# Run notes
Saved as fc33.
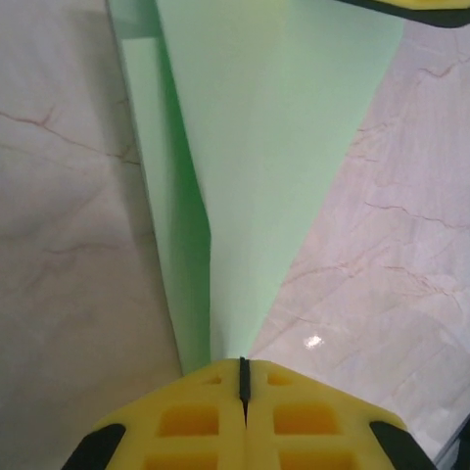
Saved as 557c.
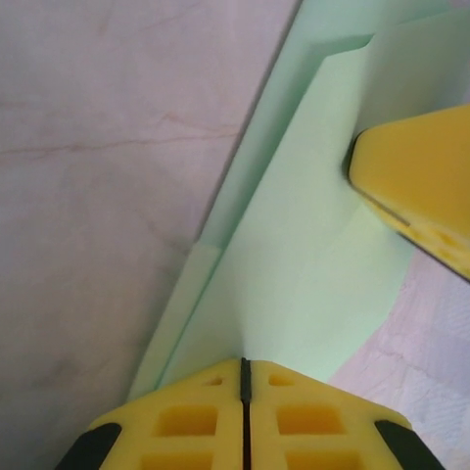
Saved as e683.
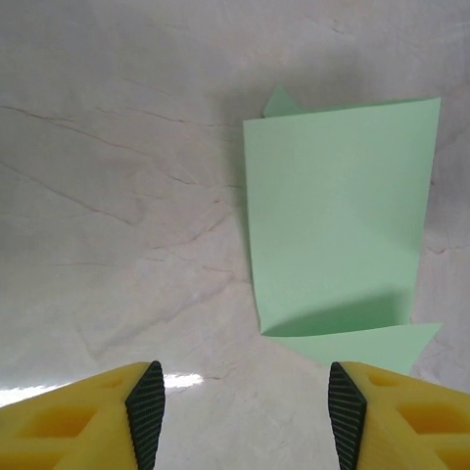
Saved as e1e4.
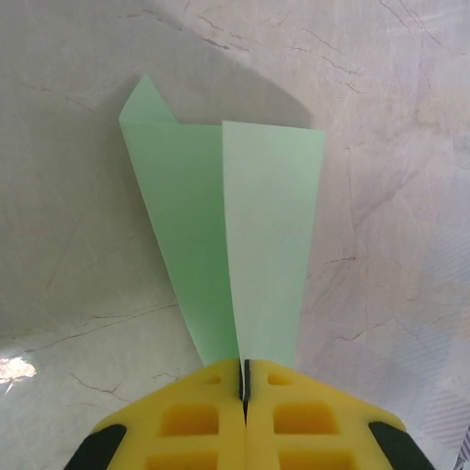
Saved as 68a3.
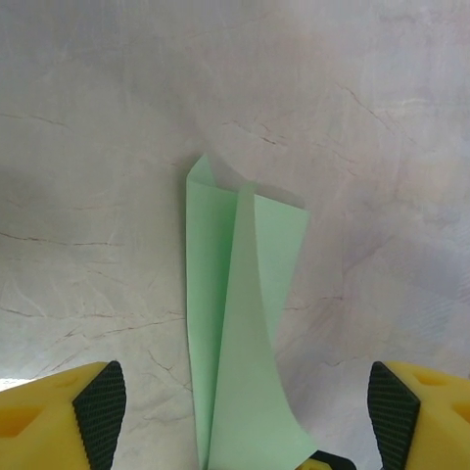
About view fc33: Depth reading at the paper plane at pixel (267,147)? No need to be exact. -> 10 cm
